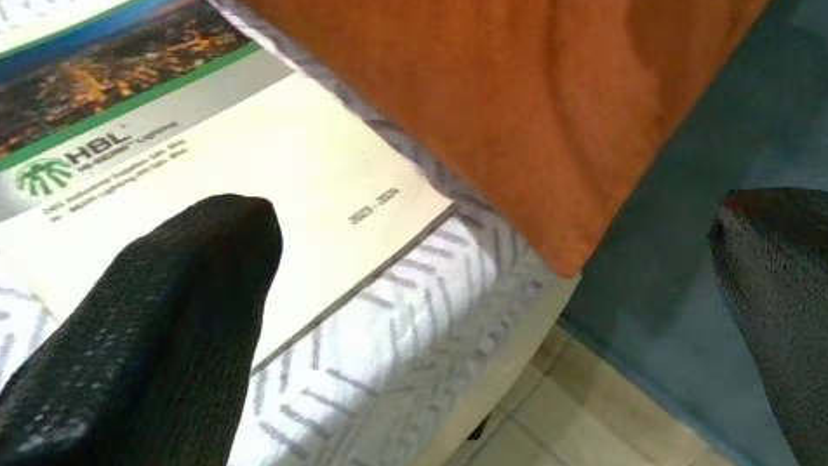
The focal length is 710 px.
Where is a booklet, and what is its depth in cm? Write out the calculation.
Location: (100, 119)
Edge pixels: (19, 271), (272, 56)
Apparent size = √((272 − 19)² + (271 − 56)²) = 332 px
True size ≈ 19.8 cm
Depth = focal length × true size ÷ apparent size = 710 × 19.8 ÷ 332 = 42.3 cm
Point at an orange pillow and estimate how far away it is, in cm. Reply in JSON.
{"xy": [533, 4], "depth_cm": 36.3}
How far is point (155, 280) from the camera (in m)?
0.07
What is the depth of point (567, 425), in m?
0.85
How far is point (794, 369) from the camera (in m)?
0.08
